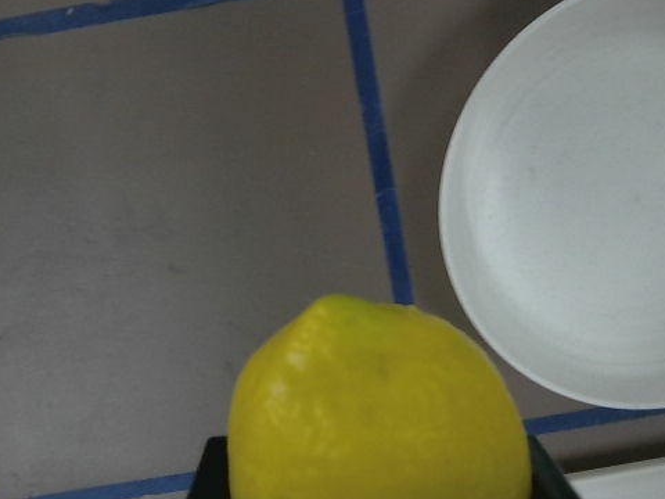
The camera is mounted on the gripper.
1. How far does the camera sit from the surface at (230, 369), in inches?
About 13.0 inches
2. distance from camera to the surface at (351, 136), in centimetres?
About 30.5 centimetres
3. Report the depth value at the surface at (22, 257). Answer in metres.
About 0.314 metres
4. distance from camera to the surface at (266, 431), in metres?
About 0.121 metres
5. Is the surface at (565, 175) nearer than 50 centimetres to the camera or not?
Yes
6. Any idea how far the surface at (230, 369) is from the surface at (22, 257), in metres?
About 0.116 metres
